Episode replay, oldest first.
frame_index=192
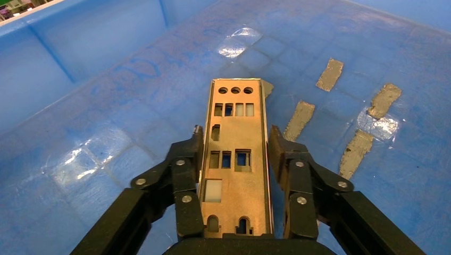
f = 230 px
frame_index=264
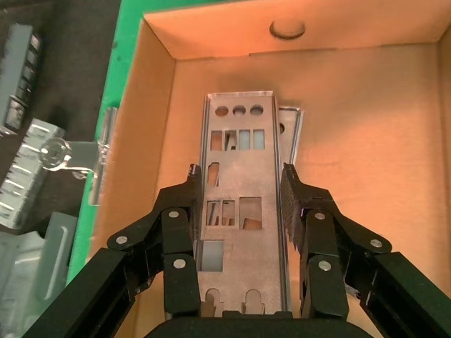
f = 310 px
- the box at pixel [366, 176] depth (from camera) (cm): 18.0
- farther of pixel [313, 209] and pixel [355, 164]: pixel [355, 164]
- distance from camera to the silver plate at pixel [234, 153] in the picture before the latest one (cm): 16.1
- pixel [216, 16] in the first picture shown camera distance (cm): 30.9
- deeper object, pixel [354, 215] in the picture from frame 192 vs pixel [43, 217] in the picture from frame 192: pixel [43, 217] in the picture from frame 192
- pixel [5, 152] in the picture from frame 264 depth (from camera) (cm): 33.1
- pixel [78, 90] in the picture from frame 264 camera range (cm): 33.0
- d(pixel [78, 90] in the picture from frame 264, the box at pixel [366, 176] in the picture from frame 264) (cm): 29.5
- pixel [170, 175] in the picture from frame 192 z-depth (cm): 11.8
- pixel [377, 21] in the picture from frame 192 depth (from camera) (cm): 28.2
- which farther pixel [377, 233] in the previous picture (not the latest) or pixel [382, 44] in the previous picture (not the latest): pixel [382, 44] in the previous picture (not the latest)
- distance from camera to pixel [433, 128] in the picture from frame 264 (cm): 17.7
